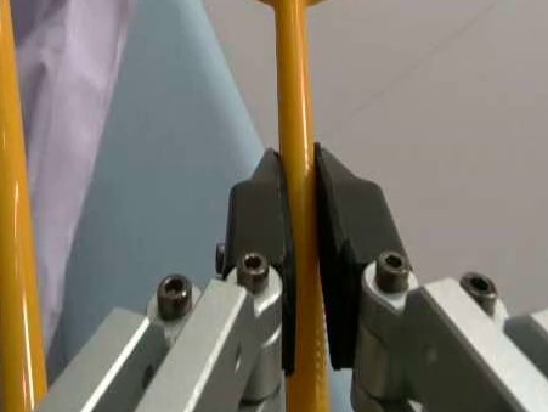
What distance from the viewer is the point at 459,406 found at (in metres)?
0.07

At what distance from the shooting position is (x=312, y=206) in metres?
0.12

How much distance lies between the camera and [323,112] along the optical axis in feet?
2.39

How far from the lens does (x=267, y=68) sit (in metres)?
0.75

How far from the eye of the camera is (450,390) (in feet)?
0.24
